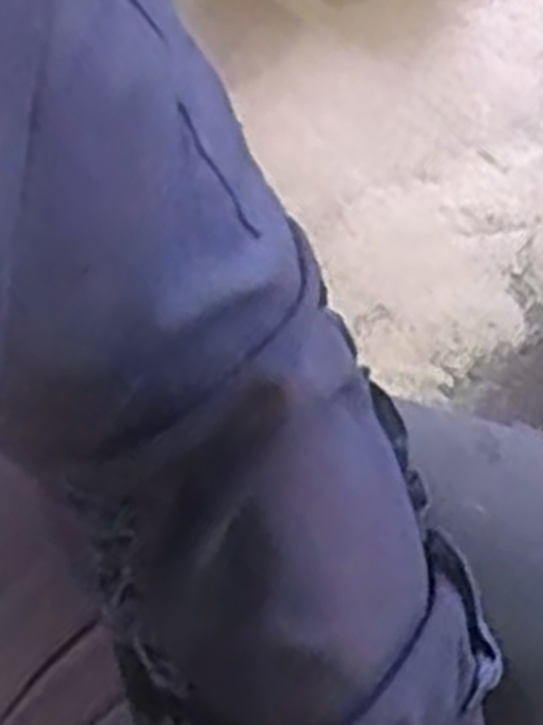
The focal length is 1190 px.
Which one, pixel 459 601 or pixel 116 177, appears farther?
pixel 459 601

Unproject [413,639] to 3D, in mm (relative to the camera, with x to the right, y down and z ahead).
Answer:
(40, 78, 328)

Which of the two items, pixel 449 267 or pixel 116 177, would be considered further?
pixel 449 267

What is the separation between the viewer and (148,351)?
302mm

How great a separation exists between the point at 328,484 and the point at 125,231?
99 millimetres

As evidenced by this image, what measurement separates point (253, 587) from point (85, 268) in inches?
4.16

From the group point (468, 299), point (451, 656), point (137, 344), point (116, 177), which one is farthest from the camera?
point (468, 299)

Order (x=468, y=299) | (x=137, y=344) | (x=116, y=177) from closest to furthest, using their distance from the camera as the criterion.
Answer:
1. (x=116, y=177)
2. (x=137, y=344)
3. (x=468, y=299)

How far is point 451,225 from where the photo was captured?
3.123 feet

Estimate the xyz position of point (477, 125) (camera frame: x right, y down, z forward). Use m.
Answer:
(0.170, -0.194, 0.989)

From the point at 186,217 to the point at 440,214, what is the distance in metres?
0.690

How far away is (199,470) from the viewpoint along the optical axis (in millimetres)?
329

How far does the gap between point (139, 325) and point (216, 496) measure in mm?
60

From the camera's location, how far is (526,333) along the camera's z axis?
2.935ft

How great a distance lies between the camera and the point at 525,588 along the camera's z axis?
1.190 feet

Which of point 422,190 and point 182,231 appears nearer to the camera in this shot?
point 182,231

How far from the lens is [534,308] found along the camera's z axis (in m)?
0.906

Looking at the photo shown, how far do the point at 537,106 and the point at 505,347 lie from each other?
0.766 ft

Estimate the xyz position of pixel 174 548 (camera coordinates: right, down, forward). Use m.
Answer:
(-0.028, 0.054, 0.342)

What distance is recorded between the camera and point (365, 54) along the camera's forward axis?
1.020m

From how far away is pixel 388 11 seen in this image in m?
1.060

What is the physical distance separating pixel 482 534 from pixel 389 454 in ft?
0.135

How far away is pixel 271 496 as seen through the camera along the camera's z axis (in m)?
0.322
